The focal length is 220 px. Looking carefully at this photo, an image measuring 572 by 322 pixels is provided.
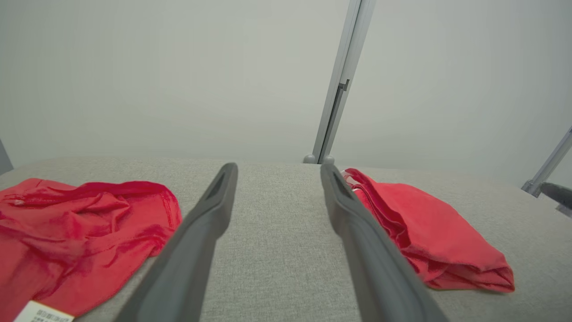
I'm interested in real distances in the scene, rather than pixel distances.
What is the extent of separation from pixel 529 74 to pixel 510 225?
0.75 metres

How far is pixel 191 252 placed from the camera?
6.5cm

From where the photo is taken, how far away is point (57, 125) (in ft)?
1.97

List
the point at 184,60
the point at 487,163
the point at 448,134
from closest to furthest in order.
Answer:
1. the point at 184,60
2. the point at 448,134
3. the point at 487,163

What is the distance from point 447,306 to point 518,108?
0.99 metres

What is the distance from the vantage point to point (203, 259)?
68mm

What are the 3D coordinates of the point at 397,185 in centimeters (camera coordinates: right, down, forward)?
(14.8, 4.1, 29.2)

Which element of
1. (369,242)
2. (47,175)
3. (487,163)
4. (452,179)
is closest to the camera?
(369,242)

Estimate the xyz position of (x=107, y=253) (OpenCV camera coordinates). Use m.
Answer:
(-0.165, 0.091, 0.196)

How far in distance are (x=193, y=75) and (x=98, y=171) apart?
35.8cm

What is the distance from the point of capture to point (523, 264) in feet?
0.92

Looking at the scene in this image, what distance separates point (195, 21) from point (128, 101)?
0.29 metres

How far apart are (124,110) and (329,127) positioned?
0.62 metres

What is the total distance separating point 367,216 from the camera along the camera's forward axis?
0.07 meters

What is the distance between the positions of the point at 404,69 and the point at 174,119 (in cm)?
71.4

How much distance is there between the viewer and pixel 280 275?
0.718ft

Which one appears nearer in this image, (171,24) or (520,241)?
(520,241)

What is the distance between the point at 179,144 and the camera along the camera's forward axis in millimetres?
678

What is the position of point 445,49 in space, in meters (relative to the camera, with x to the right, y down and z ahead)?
(0.493, -0.325, 0.662)

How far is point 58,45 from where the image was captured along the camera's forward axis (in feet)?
1.68

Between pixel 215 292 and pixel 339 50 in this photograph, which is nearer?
pixel 215 292

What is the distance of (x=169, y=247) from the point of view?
6.5 cm

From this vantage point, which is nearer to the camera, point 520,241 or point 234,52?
point 520,241
